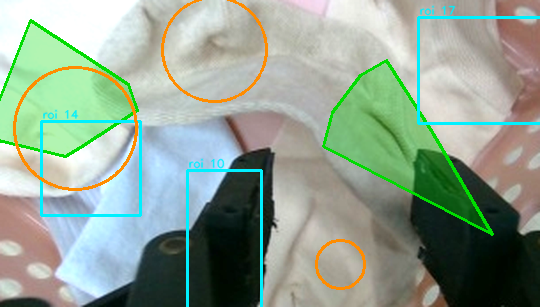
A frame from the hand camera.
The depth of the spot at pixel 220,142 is 16.2 centimetres.
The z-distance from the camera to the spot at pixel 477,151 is 15.5 centimetres.
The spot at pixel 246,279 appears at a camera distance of 7.7 centimetres.
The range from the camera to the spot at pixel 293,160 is 16.4 centimetres.
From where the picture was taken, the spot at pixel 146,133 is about 15.0 centimetres away.
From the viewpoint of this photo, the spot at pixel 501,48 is 14.4 centimetres away.
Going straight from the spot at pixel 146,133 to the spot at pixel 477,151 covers 13.4 centimetres.
